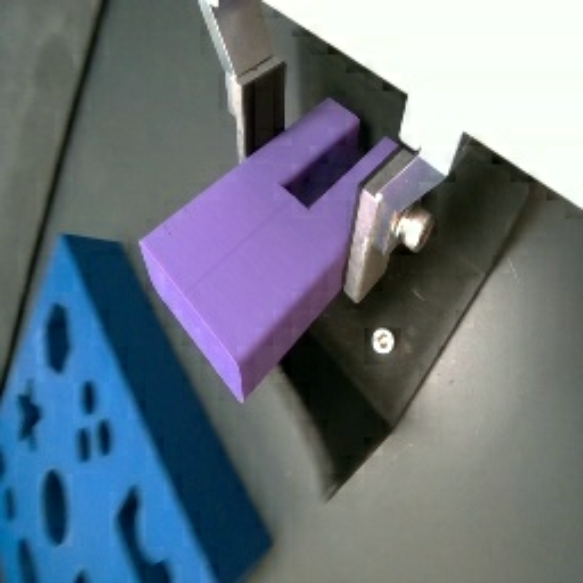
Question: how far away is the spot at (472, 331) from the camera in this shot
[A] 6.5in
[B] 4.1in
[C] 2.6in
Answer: A

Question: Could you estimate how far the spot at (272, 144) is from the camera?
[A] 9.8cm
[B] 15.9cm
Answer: B

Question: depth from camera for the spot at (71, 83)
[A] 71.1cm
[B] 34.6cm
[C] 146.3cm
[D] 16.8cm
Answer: B

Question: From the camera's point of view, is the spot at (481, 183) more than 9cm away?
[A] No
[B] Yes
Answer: B

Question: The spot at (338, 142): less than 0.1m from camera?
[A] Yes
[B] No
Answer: B

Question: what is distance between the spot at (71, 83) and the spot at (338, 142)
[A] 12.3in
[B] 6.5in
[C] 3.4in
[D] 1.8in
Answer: A

